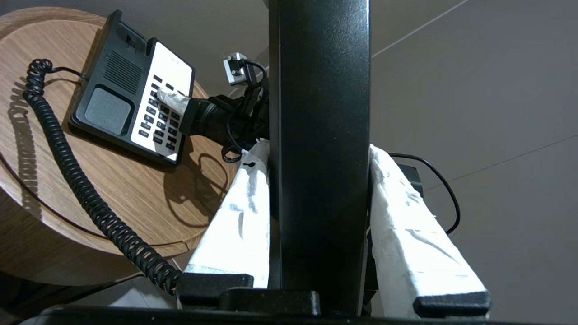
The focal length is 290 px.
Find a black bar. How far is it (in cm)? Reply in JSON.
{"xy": [319, 59], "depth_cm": 11.0}
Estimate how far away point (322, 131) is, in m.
0.113
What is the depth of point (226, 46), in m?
0.809
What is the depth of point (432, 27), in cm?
97.6
